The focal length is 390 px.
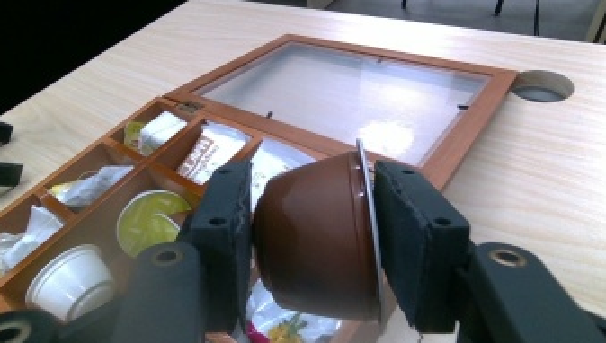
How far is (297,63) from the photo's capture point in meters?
0.425

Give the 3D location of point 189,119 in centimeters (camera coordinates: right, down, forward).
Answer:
(-9.7, -4.5, 32.9)

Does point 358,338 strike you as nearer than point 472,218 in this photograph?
Yes

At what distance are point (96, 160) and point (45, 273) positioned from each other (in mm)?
115

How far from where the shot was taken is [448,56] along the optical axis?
416 millimetres

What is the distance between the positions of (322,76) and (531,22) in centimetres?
154.7

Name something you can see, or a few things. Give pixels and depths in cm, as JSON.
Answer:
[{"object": "brown dome-shaped coffee capsule", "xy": [315, 237], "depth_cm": 9.1}]

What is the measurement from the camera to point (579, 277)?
0.767 feet

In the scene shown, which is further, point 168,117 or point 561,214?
point 168,117

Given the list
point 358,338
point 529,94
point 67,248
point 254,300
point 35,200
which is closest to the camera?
point 358,338

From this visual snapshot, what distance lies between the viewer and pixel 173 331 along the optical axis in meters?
0.051

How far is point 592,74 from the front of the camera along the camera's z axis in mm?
358

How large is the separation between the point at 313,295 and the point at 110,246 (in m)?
0.239

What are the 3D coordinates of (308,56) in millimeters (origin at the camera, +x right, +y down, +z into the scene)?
(5, -127, 432)

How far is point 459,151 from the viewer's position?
0.261 m

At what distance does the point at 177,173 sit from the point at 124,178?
0.138 ft

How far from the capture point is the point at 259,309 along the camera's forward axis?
208mm

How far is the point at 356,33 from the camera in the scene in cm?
48.7
